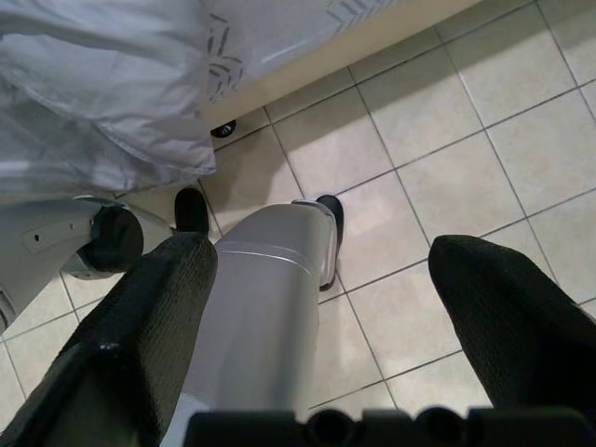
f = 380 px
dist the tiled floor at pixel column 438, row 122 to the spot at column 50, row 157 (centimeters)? The distance is about 59.9 cm.
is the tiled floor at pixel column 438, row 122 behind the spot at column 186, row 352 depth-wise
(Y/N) Y.
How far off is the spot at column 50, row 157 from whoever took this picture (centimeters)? The camera is 40.3 cm from the spot at column 50, row 157.
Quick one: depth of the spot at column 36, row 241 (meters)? Approximately 0.308 m.
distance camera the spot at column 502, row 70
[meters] Approximately 0.676 m.
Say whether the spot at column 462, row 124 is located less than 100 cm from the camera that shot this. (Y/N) Y.
